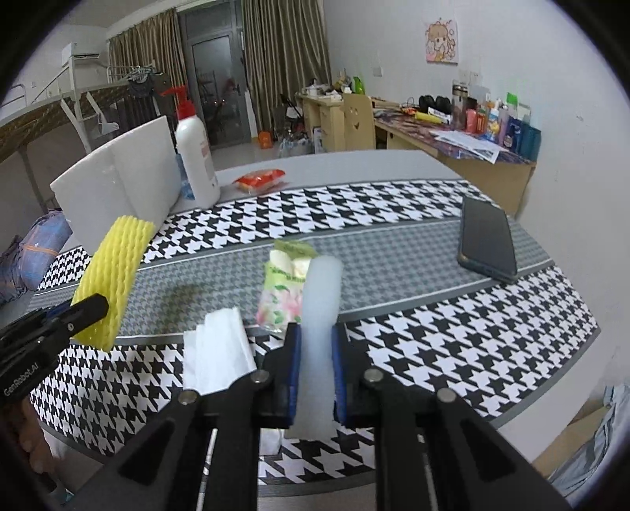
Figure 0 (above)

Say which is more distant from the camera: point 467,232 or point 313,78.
point 313,78
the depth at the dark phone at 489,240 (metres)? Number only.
0.232
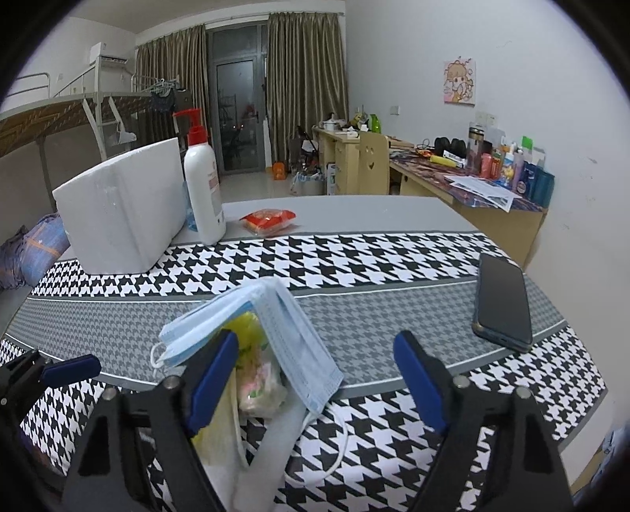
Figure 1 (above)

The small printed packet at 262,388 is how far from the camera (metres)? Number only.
0.129
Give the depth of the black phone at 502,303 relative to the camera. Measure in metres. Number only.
0.207
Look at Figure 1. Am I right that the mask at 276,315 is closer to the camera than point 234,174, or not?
Yes.
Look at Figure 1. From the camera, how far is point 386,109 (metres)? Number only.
1.897
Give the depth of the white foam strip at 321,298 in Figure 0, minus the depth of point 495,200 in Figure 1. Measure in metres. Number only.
-0.417
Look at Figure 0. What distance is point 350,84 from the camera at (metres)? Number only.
2.156
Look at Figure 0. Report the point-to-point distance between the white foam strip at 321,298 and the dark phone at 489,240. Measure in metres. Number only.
0.232
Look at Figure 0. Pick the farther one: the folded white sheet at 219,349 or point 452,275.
point 452,275
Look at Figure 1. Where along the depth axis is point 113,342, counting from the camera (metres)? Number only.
0.181
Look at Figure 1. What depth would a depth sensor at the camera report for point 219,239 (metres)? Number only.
0.342
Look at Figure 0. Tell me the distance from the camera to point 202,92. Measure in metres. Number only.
2.684
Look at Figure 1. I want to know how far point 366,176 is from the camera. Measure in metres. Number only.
1.165
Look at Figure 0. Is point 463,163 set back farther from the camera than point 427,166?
Yes.
